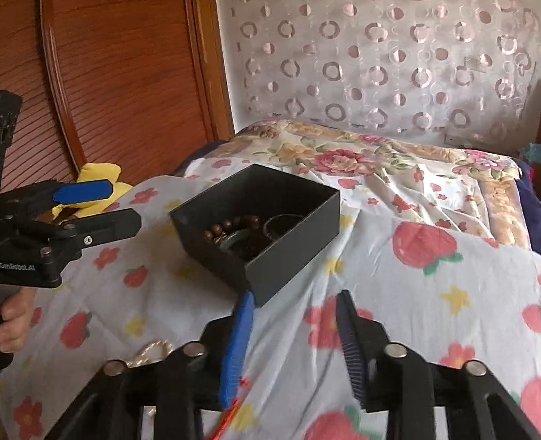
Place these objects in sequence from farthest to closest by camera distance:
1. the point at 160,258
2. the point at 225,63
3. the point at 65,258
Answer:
the point at 225,63
the point at 160,258
the point at 65,258

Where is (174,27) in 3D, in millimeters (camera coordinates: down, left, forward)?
(-845, 444, 933)

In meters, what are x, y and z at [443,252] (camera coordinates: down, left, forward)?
(0.033, -0.183, 0.247)

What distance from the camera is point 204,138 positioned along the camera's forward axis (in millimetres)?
1321

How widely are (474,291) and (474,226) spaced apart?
0.531 m

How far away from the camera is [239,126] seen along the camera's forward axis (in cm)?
233.8

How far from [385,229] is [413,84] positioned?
1760 mm

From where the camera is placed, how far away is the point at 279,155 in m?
1.118

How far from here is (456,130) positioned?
5.033 ft

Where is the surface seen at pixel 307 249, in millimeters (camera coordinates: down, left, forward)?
(28, -35, 254)

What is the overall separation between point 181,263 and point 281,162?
0.850m

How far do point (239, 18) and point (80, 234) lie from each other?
2279 mm

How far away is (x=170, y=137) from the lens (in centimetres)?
111.3

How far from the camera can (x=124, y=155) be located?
2.993 feet

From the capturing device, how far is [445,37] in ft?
3.947

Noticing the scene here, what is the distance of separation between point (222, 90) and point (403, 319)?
2.272 metres

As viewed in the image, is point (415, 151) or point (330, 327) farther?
point (415, 151)

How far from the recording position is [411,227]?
287mm

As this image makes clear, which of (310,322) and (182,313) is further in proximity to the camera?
(182,313)

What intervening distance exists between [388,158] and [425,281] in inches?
36.61

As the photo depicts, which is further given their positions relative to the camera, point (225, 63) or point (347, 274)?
point (225, 63)

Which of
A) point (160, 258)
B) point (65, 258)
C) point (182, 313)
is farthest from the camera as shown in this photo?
point (160, 258)

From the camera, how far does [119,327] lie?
0.744 ft
